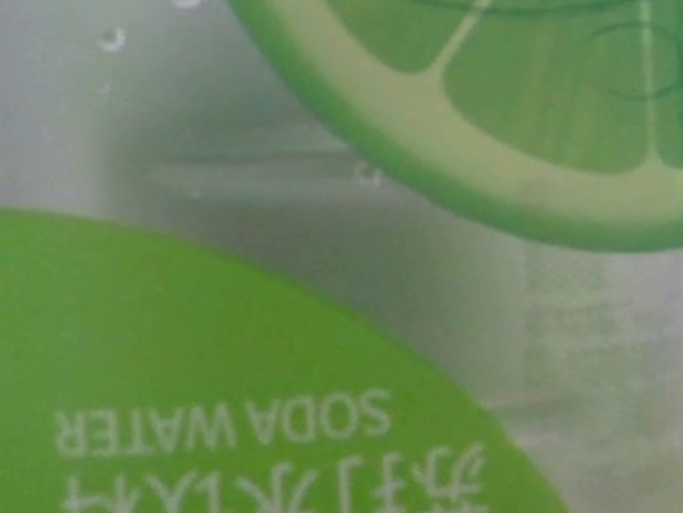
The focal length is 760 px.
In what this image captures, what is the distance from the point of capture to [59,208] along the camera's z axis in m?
0.042

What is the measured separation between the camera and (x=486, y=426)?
0.045 m

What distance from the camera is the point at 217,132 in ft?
0.139

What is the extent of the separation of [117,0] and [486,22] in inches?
0.82

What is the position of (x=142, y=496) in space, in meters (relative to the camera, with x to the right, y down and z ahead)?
(-0.011, 0.014, 0.044)

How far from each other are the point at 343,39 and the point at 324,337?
17 mm

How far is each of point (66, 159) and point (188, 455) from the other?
18 millimetres

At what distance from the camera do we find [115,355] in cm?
4.3

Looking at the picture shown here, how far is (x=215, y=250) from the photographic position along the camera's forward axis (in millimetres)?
43

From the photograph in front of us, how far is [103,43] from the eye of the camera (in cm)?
4.1

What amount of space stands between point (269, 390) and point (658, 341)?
2.4cm

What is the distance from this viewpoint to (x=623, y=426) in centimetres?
4.7

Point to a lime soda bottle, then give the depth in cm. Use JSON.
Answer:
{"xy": [318, 210], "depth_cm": 4.3}

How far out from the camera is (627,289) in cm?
4.6

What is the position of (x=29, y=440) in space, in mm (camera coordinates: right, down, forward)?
(-18, 10, 44)
